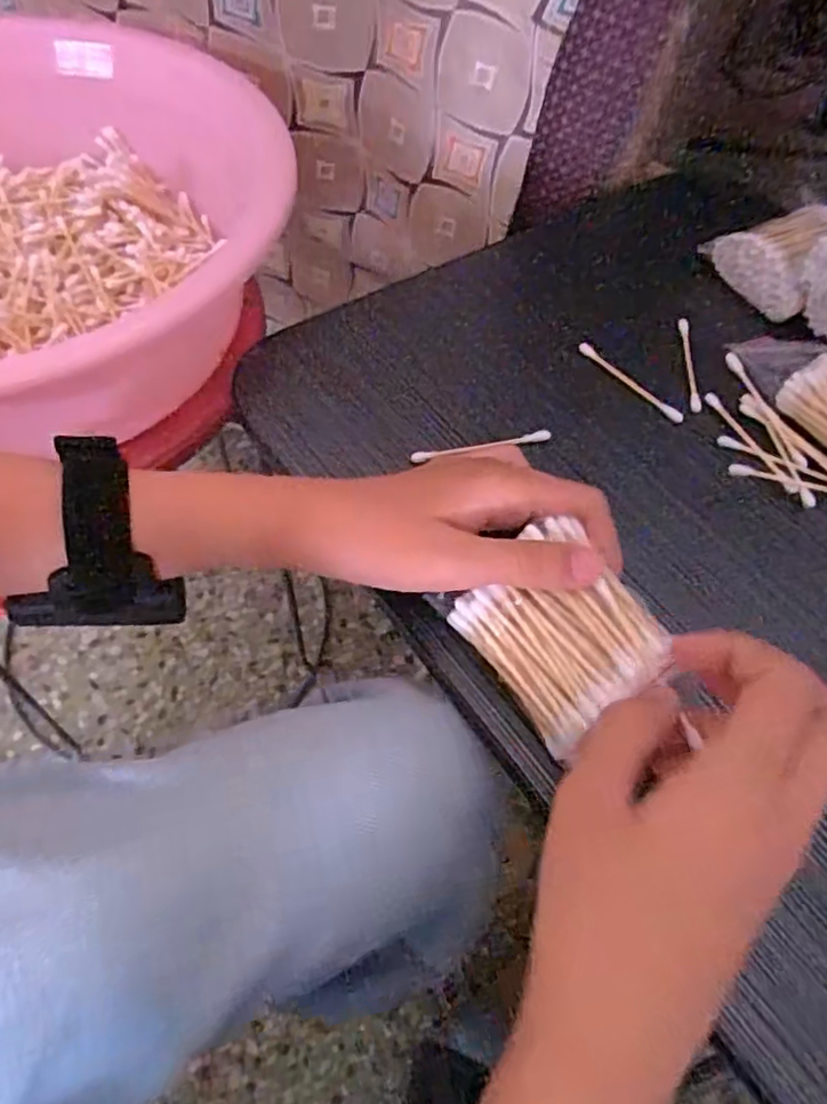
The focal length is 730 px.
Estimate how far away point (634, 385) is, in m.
0.386
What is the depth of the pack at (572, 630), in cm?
27.3
